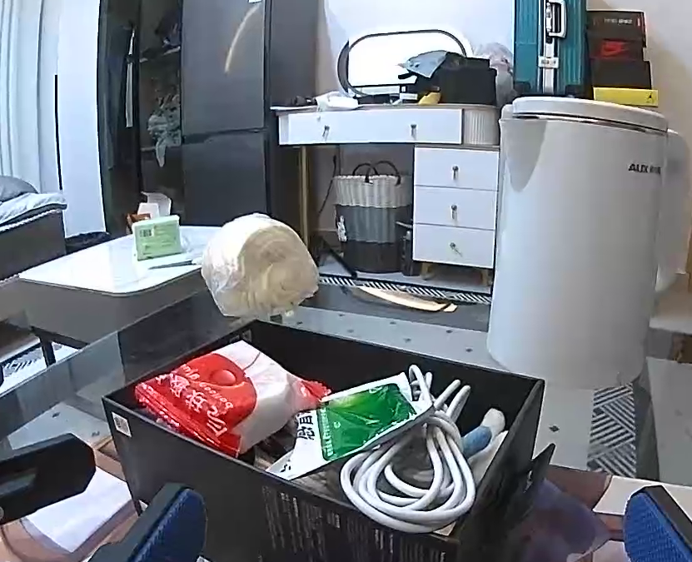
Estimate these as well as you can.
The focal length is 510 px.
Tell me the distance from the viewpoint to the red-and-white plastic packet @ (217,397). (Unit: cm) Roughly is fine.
21 cm

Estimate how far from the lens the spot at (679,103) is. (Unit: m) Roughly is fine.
1.86 m

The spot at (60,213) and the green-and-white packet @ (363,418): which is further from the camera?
the spot at (60,213)

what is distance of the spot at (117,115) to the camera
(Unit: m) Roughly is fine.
2.85 m

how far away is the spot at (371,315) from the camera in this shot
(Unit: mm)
541 mm

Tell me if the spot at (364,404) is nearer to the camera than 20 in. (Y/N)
Y

